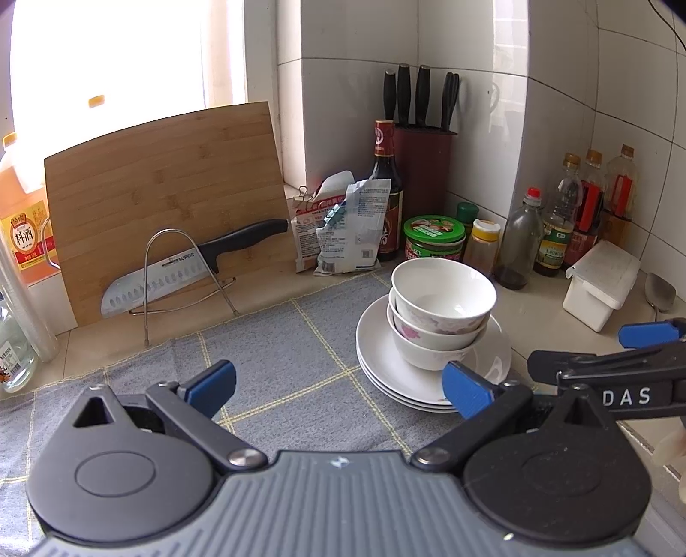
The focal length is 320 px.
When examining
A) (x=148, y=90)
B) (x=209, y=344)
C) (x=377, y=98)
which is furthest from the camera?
(x=377, y=98)

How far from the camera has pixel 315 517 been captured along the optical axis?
0.042 meters

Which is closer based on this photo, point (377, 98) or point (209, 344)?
point (209, 344)

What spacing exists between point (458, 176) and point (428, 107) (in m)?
0.149

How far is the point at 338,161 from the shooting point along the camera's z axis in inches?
21.86

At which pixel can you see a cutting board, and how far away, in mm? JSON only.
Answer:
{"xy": [167, 202], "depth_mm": 330}

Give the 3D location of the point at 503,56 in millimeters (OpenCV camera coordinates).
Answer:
(273, -386, 374)

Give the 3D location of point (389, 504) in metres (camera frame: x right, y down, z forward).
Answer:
(0.008, 0.037, 0.045)

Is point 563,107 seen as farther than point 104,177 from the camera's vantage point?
Yes

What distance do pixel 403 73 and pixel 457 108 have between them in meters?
0.122

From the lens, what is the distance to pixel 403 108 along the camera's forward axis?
50.4cm

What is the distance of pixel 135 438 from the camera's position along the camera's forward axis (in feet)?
0.186

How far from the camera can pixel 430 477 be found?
52 millimetres

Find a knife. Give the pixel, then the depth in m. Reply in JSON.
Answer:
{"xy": [189, 268], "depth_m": 0.351}

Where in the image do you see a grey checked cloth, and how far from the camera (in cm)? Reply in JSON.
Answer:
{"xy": [275, 343], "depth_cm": 36.2}

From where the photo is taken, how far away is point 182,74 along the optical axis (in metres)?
0.421

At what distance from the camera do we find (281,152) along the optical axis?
57.1 cm

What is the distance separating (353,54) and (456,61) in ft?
0.642

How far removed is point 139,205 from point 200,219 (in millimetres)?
79

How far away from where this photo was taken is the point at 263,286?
0.453 metres
